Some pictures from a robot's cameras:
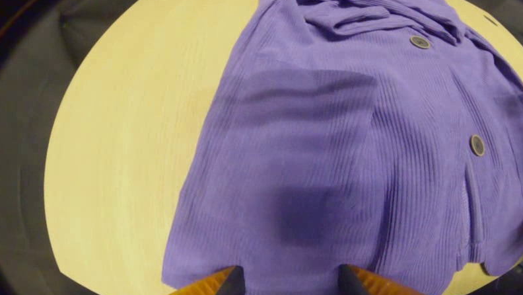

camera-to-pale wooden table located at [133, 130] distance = 0.190 meters.
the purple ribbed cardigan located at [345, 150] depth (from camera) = 0.137 meters.
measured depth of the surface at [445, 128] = 0.129 meters.
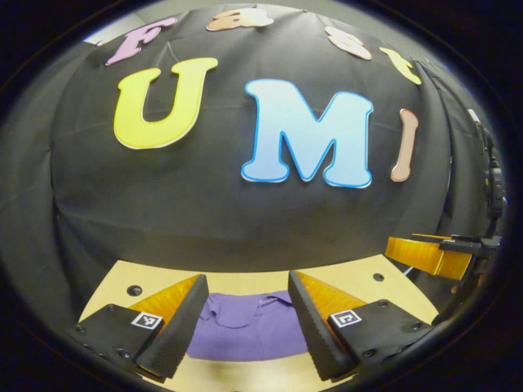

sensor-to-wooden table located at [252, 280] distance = 0.524 meters.
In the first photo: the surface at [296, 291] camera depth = 0.118 meters.
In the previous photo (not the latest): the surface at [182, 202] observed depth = 0.152 meters.
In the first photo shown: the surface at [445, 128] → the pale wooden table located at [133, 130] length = 0.292 meters.
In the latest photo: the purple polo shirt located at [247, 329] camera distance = 0.320 meters.
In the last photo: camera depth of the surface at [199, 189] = 0.464 meters.
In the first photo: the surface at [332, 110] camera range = 0.149 meters.
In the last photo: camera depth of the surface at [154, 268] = 0.509 meters.
